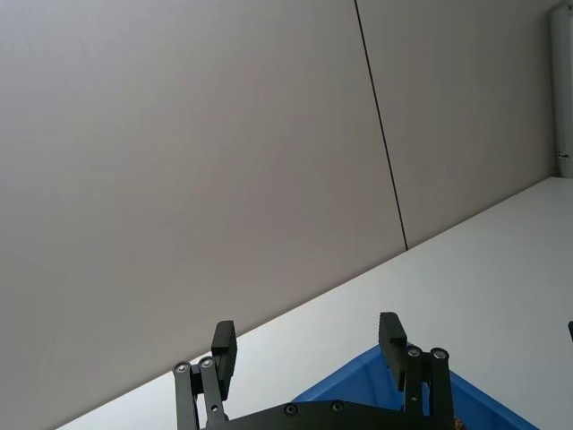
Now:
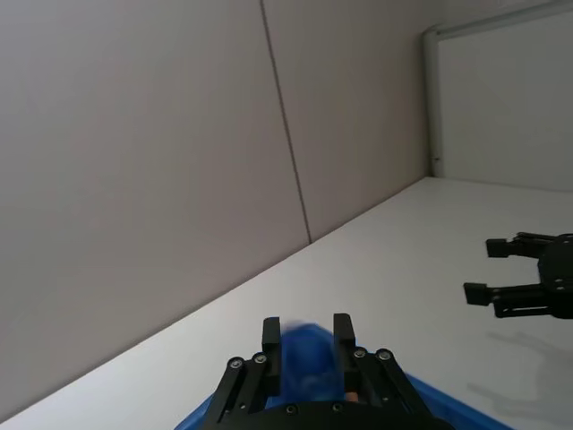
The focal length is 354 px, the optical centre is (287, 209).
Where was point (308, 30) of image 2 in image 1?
[406, 27]
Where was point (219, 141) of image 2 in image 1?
[313, 148]
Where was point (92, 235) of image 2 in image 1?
[199, 236]
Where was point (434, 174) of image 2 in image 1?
[562, 173]
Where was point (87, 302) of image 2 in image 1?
[194, 296]
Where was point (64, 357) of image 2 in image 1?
[177, 342]
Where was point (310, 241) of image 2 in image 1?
[406, 248]
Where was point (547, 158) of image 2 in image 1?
out of view
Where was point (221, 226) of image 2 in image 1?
[314, 230]
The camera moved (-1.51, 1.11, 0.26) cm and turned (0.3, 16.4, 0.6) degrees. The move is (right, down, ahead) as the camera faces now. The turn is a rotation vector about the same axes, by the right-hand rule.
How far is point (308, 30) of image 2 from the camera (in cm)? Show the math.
In image 1: (406, 27)
Lens distortion: small
Without the rotation = (406, 27) rotated by (-0.3, -16.4, -0.6) degrees = (299, 38)
Disparity in x = 299 - 308 = -9 px, too small to triangulate
Depth by eye ≈ 61.8 cm
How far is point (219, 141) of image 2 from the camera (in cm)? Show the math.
In image 1: (313, 148)
Lens distortion: small
Without the rotation = (313, 148) rotated by (-0.3, -16.4, -0.6) degrees = (210, 149)
Disparity in x = 210 - 219 = -9 px, too small to triangulate
Depth by eye ≈ 54.8 cm
